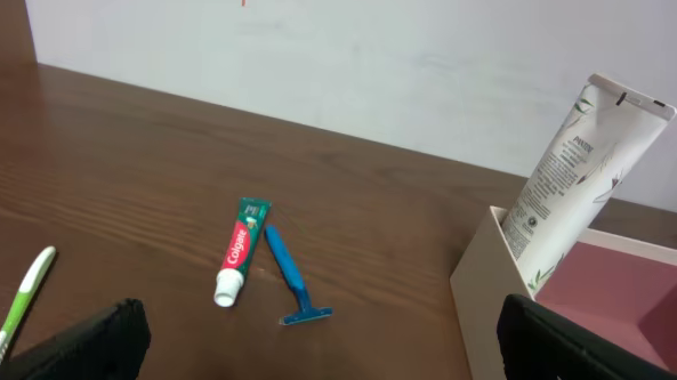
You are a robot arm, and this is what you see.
In order to align with the toothpaste tube near (255, 207), should the arm translate left or right? Answer: left
Do you need to move left to be aligned with the green-white toothbrush? Return a boolean. Answer: true
The blue razor within 30 centimetres of the fingers' ends? Return a boolean. Answer: true
